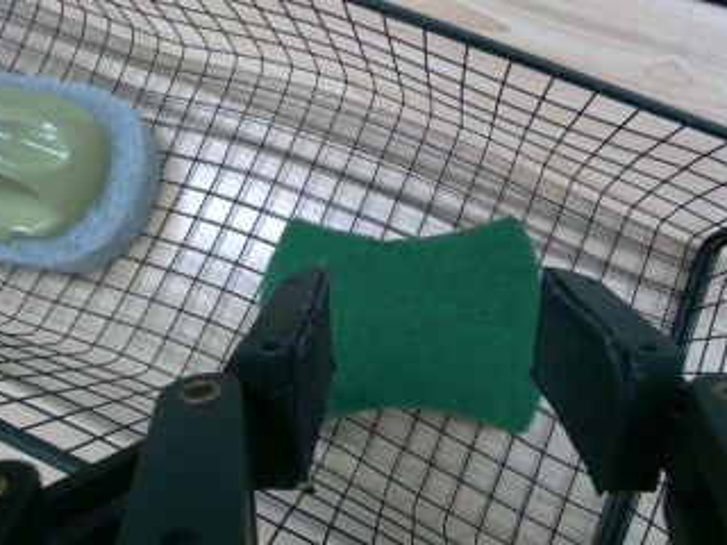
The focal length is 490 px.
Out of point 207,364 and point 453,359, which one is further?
point 207,364

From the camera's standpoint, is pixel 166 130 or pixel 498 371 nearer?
pixel 498 371

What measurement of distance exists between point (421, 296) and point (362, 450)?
0.07 m

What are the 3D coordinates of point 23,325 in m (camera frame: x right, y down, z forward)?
(-0.143, 0.023, 0.214)

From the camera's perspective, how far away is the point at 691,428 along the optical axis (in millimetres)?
63

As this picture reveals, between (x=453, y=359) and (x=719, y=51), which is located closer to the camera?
(x=453, y=359)

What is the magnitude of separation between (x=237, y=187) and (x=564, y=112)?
0.477ft

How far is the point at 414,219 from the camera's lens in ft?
0.67

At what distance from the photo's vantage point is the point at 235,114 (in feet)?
0.73

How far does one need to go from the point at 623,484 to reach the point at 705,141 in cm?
18.8

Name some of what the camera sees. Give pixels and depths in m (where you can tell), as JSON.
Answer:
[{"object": "wire basket", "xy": [637, 146]}, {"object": "grey-edged scrubber", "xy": [19, 171], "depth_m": 0.181}]

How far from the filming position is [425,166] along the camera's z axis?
0.685ft

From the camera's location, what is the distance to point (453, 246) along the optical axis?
0.571ft

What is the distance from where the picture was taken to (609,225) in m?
0.20

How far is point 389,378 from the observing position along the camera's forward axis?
16.7 cm

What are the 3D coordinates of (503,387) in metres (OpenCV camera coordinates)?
(0.047, 0.038, 0.163)

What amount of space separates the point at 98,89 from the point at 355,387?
166 mm

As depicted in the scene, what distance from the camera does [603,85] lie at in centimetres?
12.9
